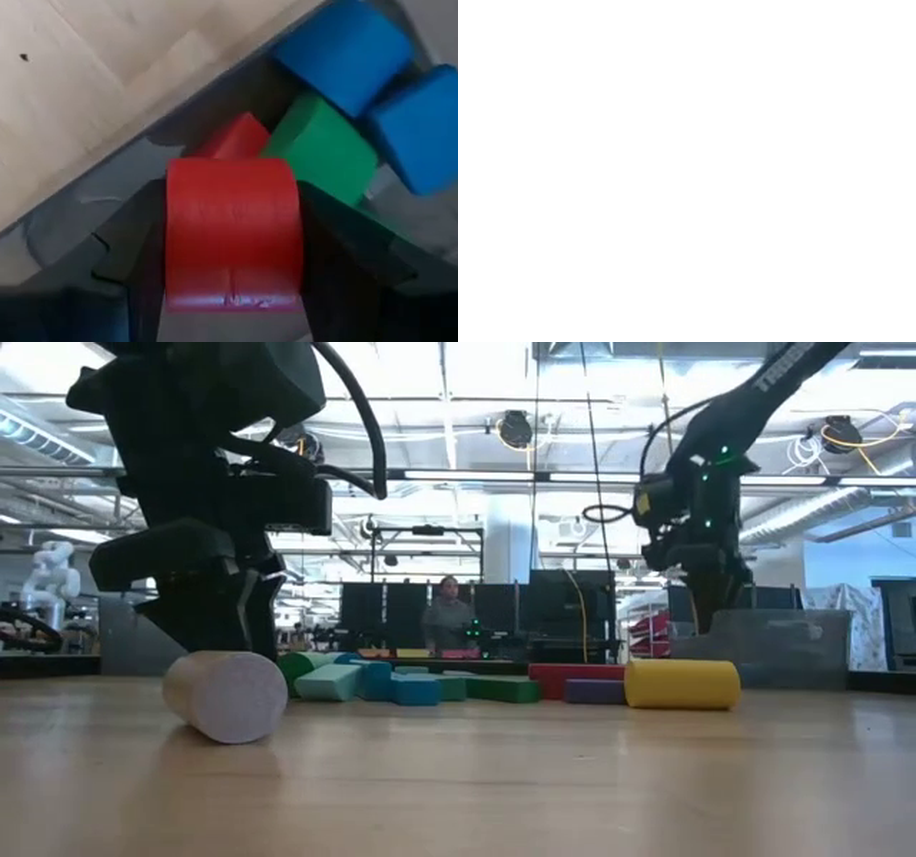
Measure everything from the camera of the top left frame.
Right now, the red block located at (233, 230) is 2.0 centimeters from the gripper tips.
